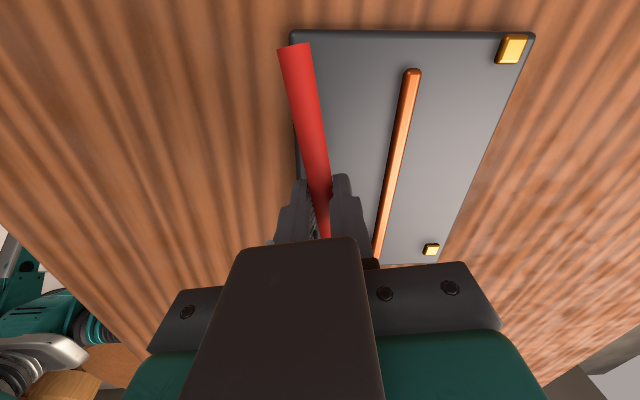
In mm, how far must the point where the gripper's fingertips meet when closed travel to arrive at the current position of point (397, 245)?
129

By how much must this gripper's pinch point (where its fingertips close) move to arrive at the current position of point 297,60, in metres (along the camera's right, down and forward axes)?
(-0.013, -0.059, -0.056)

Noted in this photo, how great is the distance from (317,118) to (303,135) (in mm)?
11

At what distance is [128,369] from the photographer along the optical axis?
1.15m

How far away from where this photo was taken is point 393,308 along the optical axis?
61 mm

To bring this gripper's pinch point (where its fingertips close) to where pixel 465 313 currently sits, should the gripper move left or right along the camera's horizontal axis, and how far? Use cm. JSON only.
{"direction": "right", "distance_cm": 3.4}

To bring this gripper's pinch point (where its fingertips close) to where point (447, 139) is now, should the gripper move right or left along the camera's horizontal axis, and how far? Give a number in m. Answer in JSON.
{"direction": "right", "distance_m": 0.098}

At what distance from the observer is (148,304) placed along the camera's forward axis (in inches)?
11.62

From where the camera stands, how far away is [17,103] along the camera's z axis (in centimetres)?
15.8

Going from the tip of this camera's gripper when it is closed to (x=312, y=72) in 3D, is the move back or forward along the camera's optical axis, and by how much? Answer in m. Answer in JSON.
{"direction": "back", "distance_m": 0.049}

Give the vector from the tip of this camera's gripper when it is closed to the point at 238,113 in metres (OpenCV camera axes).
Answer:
(-0.063, -0.060, 0.011)

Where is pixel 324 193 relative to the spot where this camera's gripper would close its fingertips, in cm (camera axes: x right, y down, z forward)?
(0.0, 0.1, -1.7)

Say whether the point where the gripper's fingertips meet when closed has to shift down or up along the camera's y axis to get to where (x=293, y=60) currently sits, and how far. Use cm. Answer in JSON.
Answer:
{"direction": "up", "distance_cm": 5.8}

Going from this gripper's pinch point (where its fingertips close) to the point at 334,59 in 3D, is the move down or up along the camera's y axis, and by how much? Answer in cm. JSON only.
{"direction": "up", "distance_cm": 8.5}

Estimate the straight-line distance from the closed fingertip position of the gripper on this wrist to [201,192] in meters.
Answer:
0.12

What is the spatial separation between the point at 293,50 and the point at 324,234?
11.0cm

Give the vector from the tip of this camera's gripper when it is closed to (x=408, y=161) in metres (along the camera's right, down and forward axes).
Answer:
(0.071, -0.027, 0.030)

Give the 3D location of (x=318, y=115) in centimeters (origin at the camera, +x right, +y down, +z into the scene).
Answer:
(-0.1, -4.4, 11.9)

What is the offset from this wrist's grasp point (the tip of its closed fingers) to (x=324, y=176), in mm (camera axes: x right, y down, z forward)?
(0, -9, -23)
